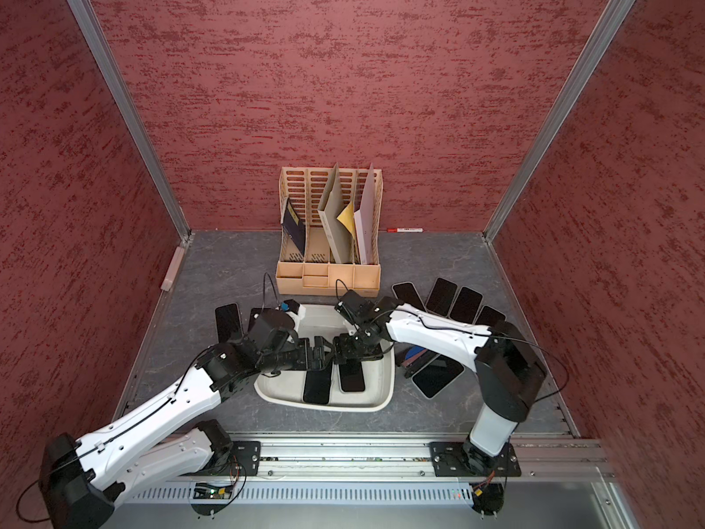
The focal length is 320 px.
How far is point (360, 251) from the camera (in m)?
0.98
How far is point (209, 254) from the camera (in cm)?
116.7
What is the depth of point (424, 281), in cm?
110.0
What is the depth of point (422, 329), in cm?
56.0
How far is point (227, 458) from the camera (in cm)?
67.8
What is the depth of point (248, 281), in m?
1.09
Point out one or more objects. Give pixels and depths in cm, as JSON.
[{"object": "black phone", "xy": [228, 316], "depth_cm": 99.7}, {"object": "dark blue booklet", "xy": [293, 224], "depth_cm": 113.8}, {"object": "pink grey folder", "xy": [364, 240], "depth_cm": 95.9}, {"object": "beige plastic file organizer", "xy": [331, 220], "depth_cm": 91.6}, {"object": "grey cardboard folder", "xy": [342, 239], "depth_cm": 102.9}]
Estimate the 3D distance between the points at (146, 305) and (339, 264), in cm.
63.1
